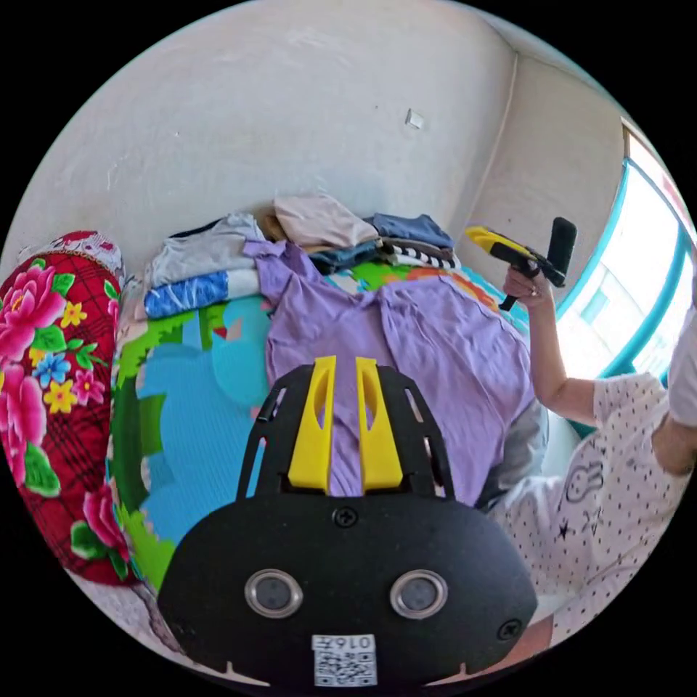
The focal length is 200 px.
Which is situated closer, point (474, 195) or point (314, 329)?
point (314, 329)

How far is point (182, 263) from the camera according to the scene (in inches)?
18.85

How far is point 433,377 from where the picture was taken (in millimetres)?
492

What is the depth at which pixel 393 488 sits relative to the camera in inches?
2.32

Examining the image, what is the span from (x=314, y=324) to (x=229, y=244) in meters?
0.44

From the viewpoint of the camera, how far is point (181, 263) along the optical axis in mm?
474

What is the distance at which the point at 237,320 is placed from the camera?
0.52 m

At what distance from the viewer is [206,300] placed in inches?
20.32

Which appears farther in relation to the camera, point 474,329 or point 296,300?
point 474,329

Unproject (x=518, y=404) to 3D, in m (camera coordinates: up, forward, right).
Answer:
(-0.152, 0.501, 0.525)

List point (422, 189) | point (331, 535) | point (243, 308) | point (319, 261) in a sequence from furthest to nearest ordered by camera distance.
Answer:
point (422, 189) > point (319, 261) > point (243, 308) > point (331, 535)

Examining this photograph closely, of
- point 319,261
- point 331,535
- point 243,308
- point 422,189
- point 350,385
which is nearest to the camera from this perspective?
point 331,535

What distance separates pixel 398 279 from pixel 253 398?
2.439ft

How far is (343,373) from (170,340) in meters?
0.48

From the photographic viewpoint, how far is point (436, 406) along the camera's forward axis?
0.44 metres

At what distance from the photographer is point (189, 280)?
47.1 centimetres

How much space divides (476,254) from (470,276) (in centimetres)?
120.8

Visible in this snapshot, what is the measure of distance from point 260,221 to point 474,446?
3.811 ft

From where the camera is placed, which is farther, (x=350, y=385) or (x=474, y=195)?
(x=474, y=195)

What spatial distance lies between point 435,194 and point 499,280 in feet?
3.68

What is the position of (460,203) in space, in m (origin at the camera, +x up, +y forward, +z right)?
(1.485, 1.494, 1.079)

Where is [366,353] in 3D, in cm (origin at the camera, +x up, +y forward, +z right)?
(0.5, 49.8, 3.9)

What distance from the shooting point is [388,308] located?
624mm
